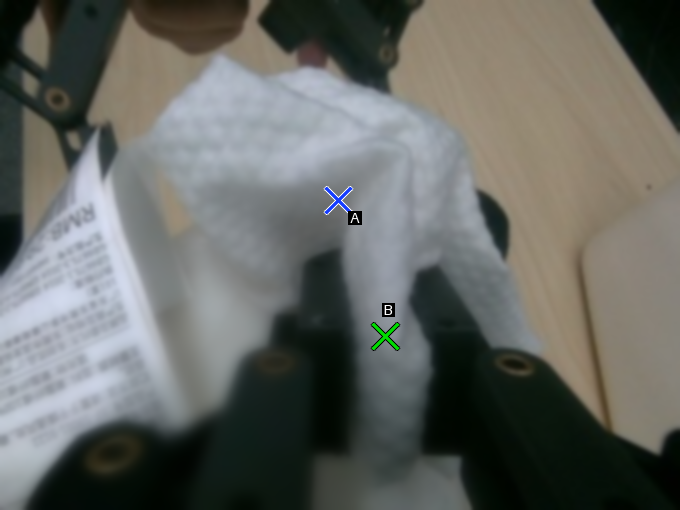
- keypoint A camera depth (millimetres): 87
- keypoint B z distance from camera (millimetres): 76
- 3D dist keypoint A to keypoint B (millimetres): 27
